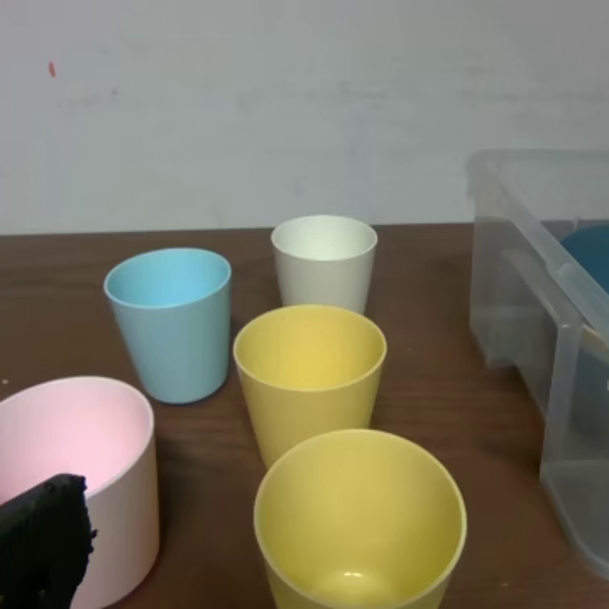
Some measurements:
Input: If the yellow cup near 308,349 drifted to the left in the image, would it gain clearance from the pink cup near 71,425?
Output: no
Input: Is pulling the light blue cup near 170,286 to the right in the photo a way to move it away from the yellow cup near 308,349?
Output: no
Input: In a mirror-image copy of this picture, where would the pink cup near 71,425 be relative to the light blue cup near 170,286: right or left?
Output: right
